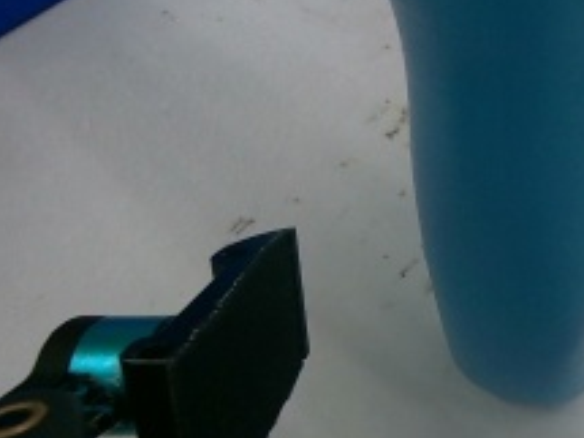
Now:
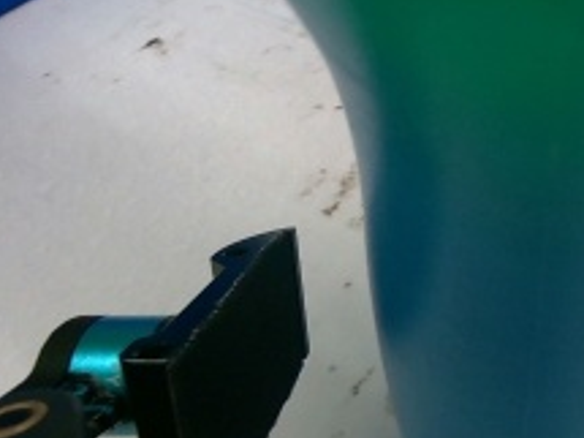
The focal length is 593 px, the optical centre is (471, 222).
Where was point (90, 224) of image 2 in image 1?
[200, 135]
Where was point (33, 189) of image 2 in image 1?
[156, 105]
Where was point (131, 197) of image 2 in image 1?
[232, 115]
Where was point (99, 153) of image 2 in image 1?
[206, 79]
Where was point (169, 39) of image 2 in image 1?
out of view
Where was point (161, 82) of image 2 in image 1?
[256, 22]
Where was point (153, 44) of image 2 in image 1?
out of view
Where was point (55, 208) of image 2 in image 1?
[173, 121]
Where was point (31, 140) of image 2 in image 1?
[153, 66]
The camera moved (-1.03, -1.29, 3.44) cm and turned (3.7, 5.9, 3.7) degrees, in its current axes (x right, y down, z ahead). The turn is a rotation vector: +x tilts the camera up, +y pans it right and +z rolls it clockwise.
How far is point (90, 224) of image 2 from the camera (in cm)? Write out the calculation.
Same point in image 1: (200, 135)
Lens distortion: small
Without the rotation = (200, 135) rotated by (-3.7, -5.9, -3.7) degrees = (120, 191)
Shift in y = 191 - 224 = -33 px
Pixels from centre = 191 - 222 = -31 px
Depth = (focal length * move down - pixels from centre * move ahead) / shift = (593 * (-1.29) - (-31) * 3.44) / (-33) = (-764.97 - (-106.64)) / (-33) = -658.33 / (-33) = 19.9 cm
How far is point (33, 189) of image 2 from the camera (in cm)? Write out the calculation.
Same point in image 1: (156, 105)
Lens distortion: small
Without the rotation = (156, 105) rotated by (-3.7, -5.9, -3.7) degrees = (70, 162)
Shift in x = 70 - 33 = 37 px
Pixels from centre = 70 - 471 = -401 px
Depth = (focal length * move right - pixels from centre * move ahead) / shift = (593 * (-1.03) - (-401) * 3.44) / 37 = (-610.79 - (-1379.44)) / 37 = 768.65 / 37 = 20.8 cm
